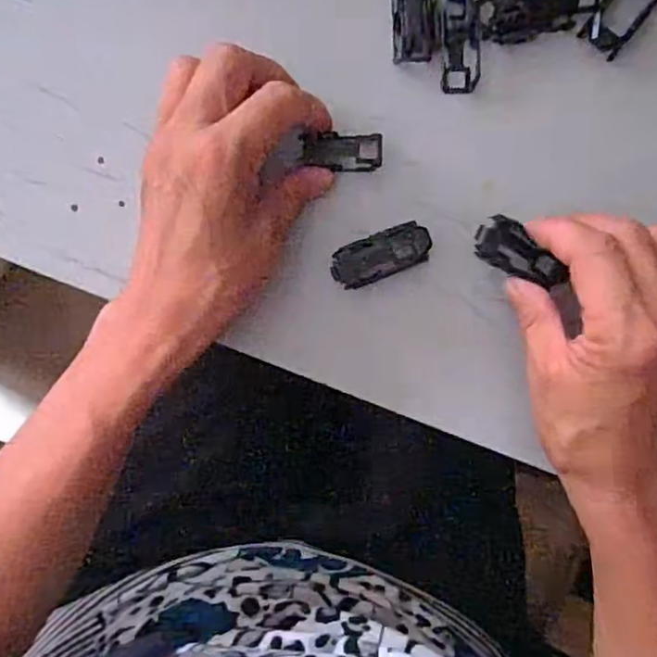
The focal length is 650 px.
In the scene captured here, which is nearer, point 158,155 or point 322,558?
point 158,155

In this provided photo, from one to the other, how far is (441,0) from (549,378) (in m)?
0.190

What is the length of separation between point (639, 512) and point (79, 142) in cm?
32.3

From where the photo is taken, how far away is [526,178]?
0.343m

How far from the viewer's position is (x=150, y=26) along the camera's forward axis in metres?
0.331

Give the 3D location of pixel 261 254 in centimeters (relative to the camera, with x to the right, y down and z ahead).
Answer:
(-3.0, -3.3, 29.3)

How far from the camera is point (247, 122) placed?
10.63 inches

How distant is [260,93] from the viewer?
280 mm

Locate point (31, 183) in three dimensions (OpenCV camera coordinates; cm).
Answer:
(-15.1, -7.3, 33.3)

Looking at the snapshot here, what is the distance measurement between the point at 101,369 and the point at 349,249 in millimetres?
131

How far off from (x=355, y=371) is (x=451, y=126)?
5.30 inches

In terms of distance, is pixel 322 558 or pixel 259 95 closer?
pixel 259 95

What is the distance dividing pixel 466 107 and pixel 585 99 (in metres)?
0.063

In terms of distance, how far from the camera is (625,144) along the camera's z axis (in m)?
0.346

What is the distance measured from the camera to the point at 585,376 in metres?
0.274

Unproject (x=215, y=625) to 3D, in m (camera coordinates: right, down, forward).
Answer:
(-0.063, 0.165, 0.358)

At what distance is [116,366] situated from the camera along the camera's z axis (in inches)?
11.39

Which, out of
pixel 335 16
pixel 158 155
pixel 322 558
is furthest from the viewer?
pixel 322 558

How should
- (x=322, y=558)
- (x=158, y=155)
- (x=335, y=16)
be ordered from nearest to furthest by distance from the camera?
(x=158, y=155)
(x=335, y=16)
(x=322, y=558)

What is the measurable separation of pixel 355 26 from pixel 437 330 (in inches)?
6.22

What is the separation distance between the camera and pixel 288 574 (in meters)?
0.395

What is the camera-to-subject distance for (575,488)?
0.981ft

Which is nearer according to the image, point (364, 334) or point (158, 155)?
point (158, 155)
